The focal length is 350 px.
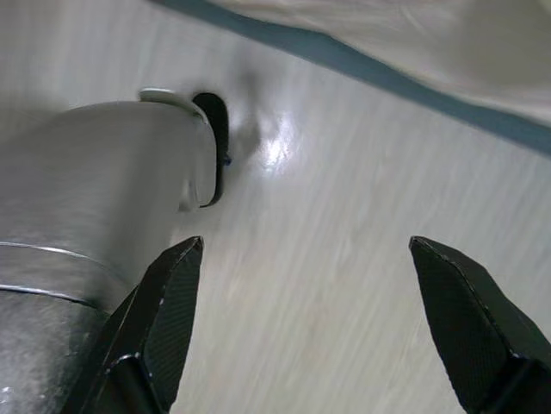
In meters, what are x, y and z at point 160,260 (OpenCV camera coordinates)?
(-0.029, 0.014, 0.091)

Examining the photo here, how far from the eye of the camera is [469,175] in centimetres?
62.6

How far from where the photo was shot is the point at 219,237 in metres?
0.66

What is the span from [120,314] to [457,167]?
0.66m

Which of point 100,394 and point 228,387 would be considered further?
point 228,387

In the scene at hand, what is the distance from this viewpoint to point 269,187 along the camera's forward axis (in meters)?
0.63

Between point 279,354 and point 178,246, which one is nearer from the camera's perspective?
point 178,246

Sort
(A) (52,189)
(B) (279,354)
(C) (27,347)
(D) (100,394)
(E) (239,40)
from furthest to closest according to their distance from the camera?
(B) (279,354)
(E) (239,40)
(A) (52,189)
(C) (27,347)
(D) (100,394)

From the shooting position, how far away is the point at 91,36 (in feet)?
1.77

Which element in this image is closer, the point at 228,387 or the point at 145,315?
the point at 145,315

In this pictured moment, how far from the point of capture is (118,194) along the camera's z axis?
13.2cm

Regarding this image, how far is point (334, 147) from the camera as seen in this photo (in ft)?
2.00

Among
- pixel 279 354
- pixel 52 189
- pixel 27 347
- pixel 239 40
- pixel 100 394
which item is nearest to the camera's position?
pixel 100 394

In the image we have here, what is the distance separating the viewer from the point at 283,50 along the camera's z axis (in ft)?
1.80

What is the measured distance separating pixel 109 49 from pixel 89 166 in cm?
50.3

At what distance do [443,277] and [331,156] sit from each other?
21.08 inches

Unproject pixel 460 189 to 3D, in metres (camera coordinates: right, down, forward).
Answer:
(0.336, -0.029, 0.634)

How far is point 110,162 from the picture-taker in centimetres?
14.2

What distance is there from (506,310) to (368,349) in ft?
2.40

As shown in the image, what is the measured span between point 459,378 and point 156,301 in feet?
0.24

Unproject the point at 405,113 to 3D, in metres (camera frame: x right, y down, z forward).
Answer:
(0.219, -0.154, 0.588)

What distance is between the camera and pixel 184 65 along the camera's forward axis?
0.55 meters

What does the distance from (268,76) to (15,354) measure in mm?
541
